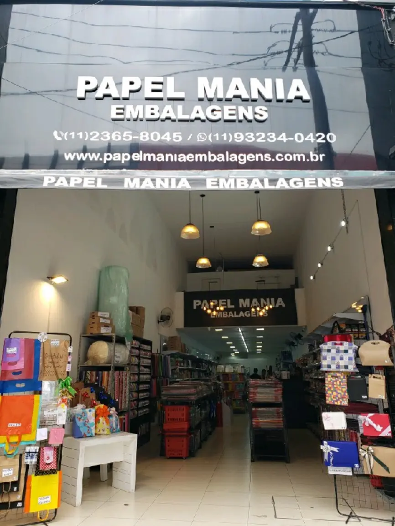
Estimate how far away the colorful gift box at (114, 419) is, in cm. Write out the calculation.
Opposite edges: (113, 408), (115, 433)
Physical size ≈ 31.2 cm
Apparent size = sqrt((115 - 113)^2 + (433 - 408)^2) = 25 px
Focal length ≈ 390 px
Depth = focal length * physical size / apparent size = 390 * 31.2 / 25 = 486.7 cm
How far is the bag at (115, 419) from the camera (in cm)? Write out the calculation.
Opposite edges: (113, 408), (115, 433)
Physical size ≈ 31.3 cm
Apparent size = sqrt((115 - 113)^2 + (433 - 408)^2) = 25 px
Depth = focal length * physical size / apparent size = 390 * 31.3 / 25 = 488.3 cm
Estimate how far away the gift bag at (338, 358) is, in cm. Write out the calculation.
Opposite edges: (320, 356), (355, 356)
Physical size ≈ 35.7 cm
Apparent size = 355 - 320 = 35 px
Depth = focal length * physical size / apparent size = 390 * 35.7 / 35 = 397.8 cm
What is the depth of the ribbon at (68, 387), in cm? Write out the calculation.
Opposite edges: (68, 376), (68, 398)
Physical size ≈ 26.8 cm
Apparent size = 398 - 376 = 22 px
Depth = focal length * physical size / apparent size = 390 * 26.8 / 22 = 475.1 cm
